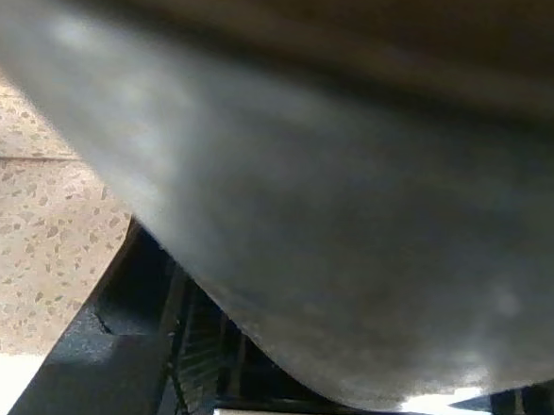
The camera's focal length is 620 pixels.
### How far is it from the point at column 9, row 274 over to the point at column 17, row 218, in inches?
0.9 inches.

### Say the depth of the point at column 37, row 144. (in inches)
9.6 inches.

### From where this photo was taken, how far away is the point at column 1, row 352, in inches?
8.4 inches.

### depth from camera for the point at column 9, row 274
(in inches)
8.9 inches.

